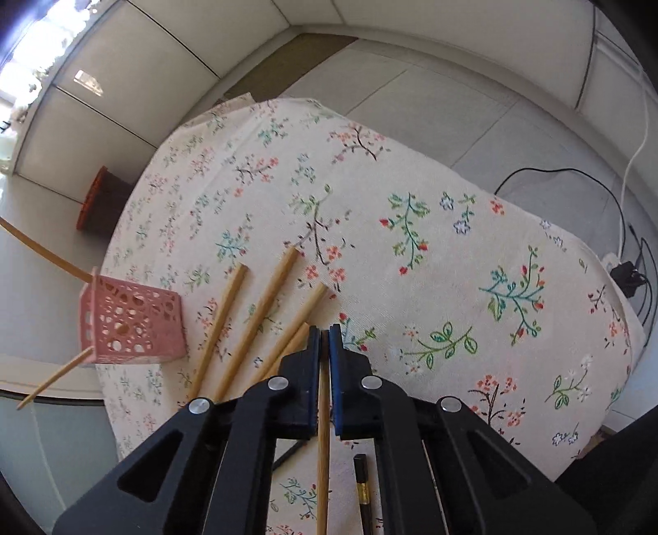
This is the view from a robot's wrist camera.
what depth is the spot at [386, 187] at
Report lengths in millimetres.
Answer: Approx. 165 millimetres.
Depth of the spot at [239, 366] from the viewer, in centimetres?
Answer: Approx. 18.4 centimetres.
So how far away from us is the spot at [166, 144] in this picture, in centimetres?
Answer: Approx. 33.4 centimetres.
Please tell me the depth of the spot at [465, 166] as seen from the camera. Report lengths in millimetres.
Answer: Approx. 395 millimetres.
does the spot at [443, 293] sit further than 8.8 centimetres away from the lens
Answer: Yes.
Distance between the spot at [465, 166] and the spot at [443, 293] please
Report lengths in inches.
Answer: Approx. 15.2 inches.
